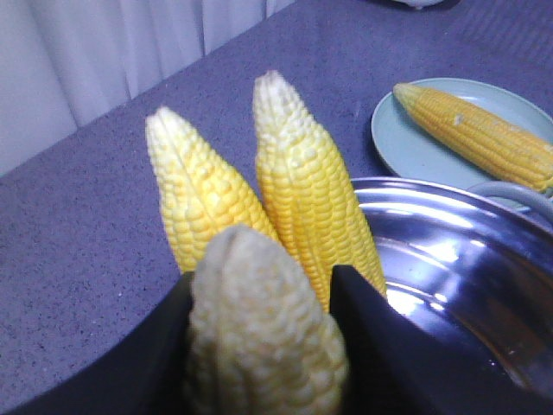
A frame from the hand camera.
Taking depth into account, what's the distance between the spot at (265,42) and the spot at (342,50)? Use cm. 11.1 cm
Estimate how far from the lens the spot at (521,164) is. Use cm. 39.7 cm
Which lies at the greater depth: the spot at (353,380) or the spot at (458,64)? the spot at (458,64)
What is the range offset of the spot at (265,42) behind the spot at (77,206)? Use cm. 19.8 cm
Range to the spot at (342,50)? Use cm. 60.4 cm
What's the range from the camera to the spot at (280,343)? Use cm. 8.3 cm
What is the direct line distance between the spot at (77,206) and the spot at (353,380)? Use cm. 38.6 cm
